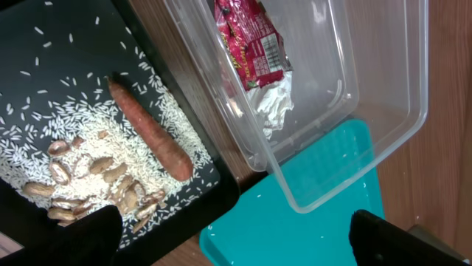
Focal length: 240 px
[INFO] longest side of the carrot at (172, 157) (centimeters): 12
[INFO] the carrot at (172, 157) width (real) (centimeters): 2
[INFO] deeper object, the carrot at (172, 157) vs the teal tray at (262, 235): teal tray
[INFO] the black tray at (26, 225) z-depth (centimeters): 23
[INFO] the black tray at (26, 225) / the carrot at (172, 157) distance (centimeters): 15
